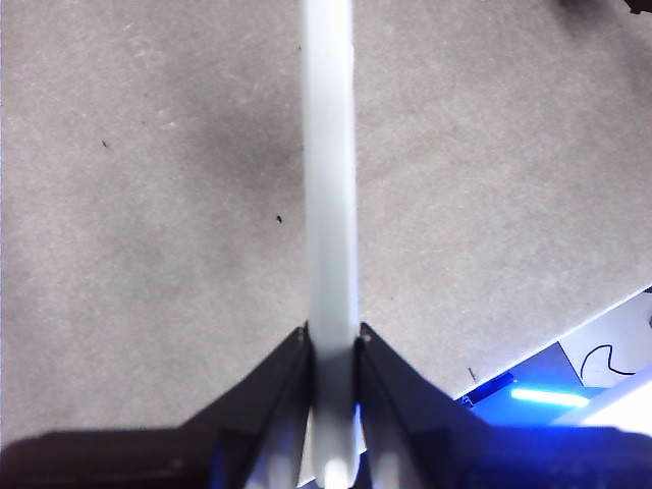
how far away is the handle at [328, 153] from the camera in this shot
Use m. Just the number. 0.107
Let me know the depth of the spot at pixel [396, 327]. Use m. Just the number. 0.298
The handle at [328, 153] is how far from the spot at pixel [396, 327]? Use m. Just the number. 0.210
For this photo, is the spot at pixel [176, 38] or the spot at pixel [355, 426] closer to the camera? spot at pixel [355, 426]
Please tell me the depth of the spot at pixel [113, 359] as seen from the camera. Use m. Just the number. 0.285
